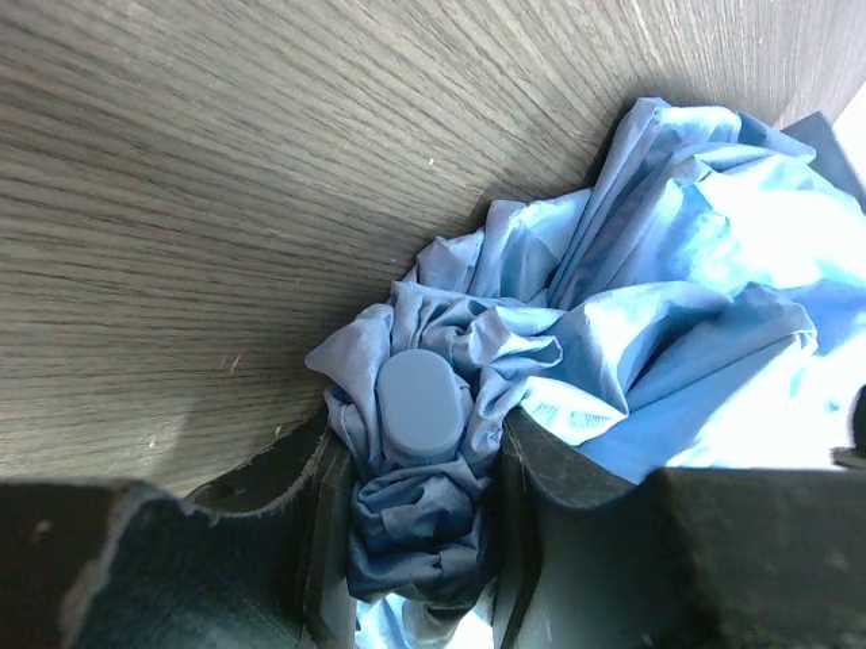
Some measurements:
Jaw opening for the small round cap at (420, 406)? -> 0.6 in
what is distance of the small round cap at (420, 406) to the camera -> 4.1 in
